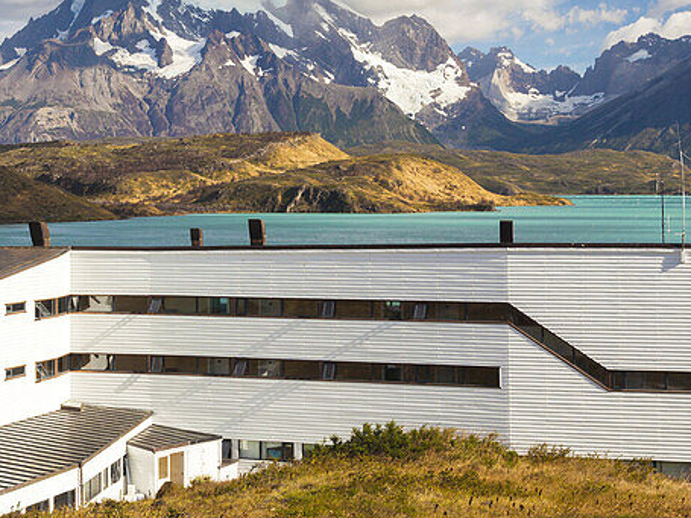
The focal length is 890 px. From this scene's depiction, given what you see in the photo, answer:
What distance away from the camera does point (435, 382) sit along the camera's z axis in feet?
136

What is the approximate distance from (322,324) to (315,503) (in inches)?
623

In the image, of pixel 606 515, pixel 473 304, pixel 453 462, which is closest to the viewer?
pixel 606 515

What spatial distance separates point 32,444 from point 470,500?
18710 mm

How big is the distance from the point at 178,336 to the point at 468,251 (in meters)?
14.3

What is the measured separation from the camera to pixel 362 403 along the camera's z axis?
41.8m

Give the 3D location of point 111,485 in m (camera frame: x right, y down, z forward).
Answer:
(-9.61, 9.15, 36.81)

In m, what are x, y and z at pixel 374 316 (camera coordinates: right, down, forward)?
(1.20, 2.56, 41.58)

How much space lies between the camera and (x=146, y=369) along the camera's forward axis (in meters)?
43.7

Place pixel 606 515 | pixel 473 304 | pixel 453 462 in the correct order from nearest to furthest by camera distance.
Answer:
pixel 606 515, pixel 453 462, pixel 473 304

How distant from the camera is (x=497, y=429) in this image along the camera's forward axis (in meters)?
40.7

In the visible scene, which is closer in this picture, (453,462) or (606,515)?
(606,515)

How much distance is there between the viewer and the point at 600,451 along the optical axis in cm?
4042

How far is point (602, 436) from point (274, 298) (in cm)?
1543

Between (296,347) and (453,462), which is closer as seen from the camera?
(453,462)

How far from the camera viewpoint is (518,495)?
28161 mm

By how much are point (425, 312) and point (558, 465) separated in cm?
903

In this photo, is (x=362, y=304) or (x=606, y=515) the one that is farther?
(x=362, y=304)

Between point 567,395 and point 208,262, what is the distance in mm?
17086

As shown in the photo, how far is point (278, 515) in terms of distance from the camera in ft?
79.9

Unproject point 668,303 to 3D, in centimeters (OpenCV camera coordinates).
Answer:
(1357, 173, 3974)

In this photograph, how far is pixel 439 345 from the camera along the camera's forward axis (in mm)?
41186

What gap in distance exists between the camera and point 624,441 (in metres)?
40.5
